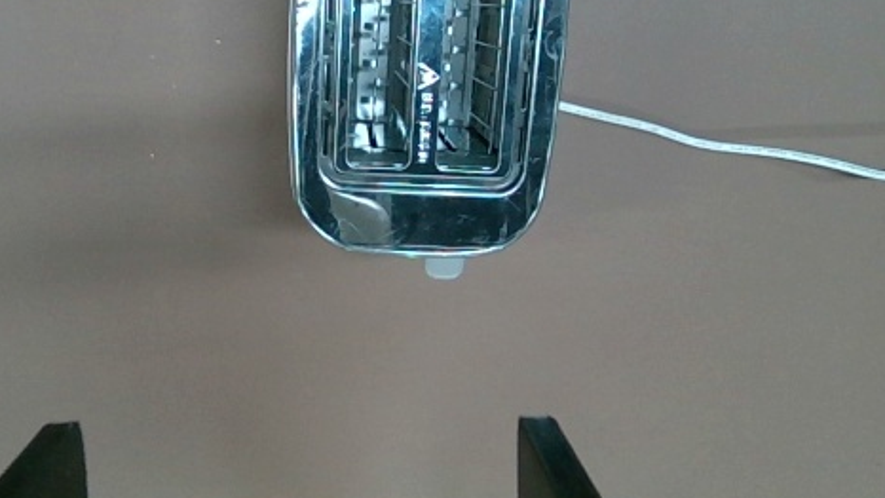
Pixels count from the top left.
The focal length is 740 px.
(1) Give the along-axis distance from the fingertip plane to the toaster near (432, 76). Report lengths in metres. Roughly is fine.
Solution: 0.26 m.
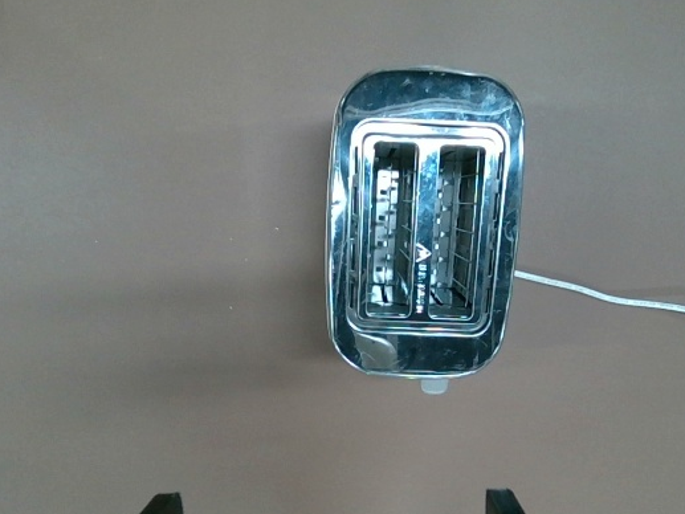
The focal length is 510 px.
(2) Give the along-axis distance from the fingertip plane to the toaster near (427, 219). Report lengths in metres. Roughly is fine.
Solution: 0.26 m.
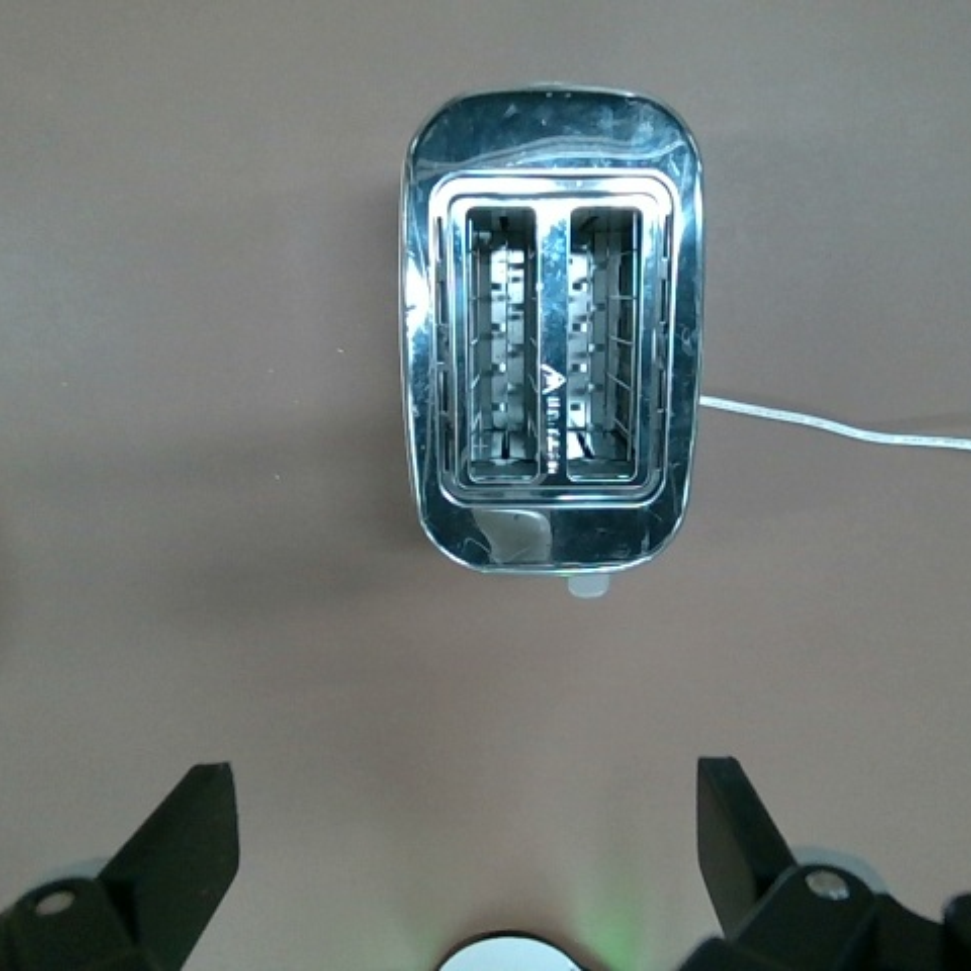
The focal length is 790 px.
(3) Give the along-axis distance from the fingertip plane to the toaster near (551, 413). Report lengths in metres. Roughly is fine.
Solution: 0.26 m.
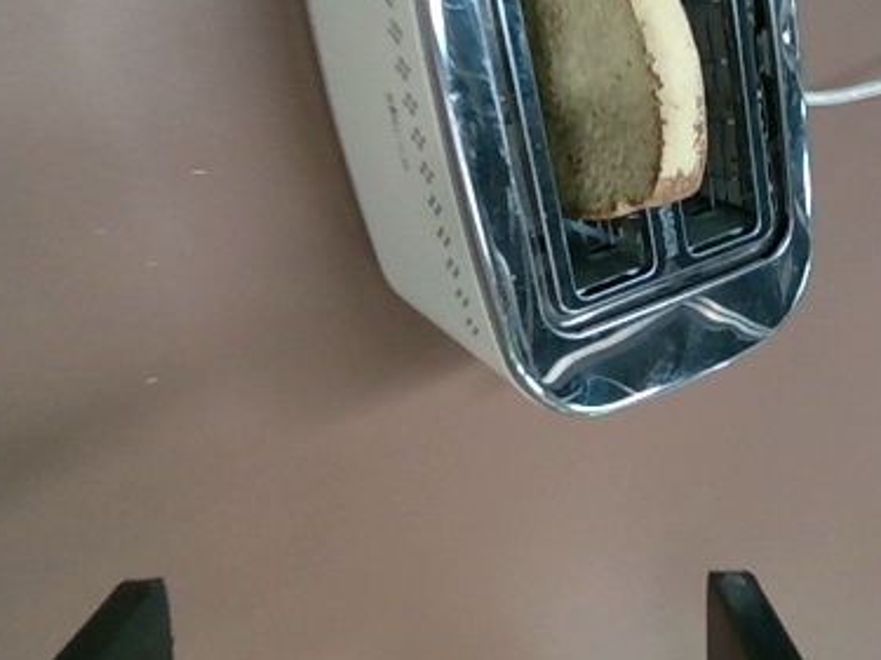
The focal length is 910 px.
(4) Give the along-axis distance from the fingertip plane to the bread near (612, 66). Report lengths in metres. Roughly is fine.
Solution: 0.15 m.
